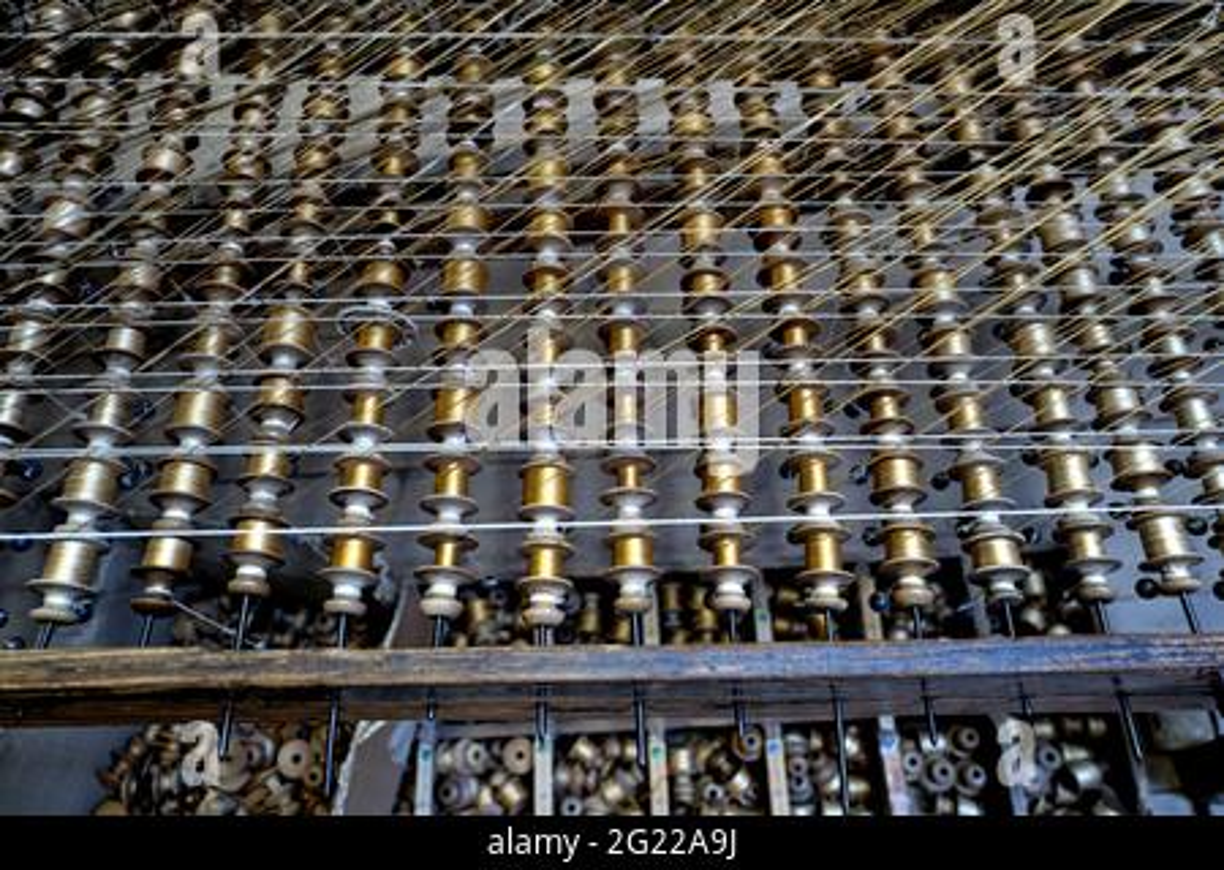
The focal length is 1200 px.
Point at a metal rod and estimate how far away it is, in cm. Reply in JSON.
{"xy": [333, 713], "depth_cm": 93.1}
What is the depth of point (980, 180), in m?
1.143
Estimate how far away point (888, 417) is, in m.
0.990
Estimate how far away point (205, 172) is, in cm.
116.9
